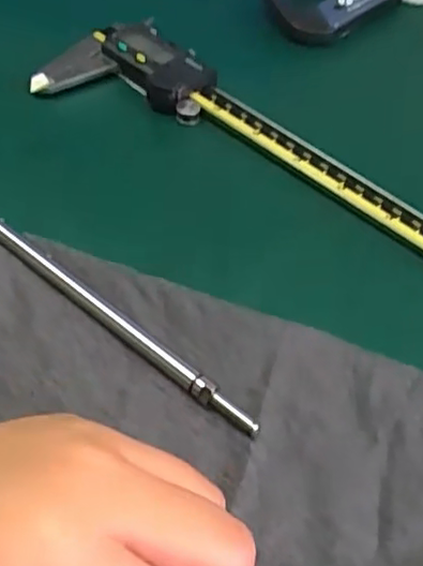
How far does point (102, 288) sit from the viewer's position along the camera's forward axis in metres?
0.260

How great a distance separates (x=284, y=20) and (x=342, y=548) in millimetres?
277

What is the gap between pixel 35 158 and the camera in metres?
0.555

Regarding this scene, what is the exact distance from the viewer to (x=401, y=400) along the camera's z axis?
23.3 centimetres

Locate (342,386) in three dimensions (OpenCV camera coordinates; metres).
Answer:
(0.046, 0.036, 0.235)

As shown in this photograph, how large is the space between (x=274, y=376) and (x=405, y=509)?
0.197 feet

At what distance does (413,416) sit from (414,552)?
0.046 m

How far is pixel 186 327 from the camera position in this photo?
0.246m

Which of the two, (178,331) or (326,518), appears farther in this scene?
(178,331)

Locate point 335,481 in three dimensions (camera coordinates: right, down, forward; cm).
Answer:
(4.0, 6.5, 21.7)

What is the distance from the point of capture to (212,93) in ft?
1.108

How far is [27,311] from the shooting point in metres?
0.259

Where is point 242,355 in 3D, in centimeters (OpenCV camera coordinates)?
(1.1, 2.6, 23.7)

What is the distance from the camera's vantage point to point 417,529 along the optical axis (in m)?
0.207

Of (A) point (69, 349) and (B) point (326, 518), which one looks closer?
(B) point (326, 518)

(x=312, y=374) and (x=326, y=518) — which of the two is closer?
(x=326, y=518)

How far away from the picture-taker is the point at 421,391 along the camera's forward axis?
9.29 inches

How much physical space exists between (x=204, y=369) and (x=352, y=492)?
65mm

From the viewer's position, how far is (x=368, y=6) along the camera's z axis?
385 millimetres

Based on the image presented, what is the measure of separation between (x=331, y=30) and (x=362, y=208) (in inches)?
5.06
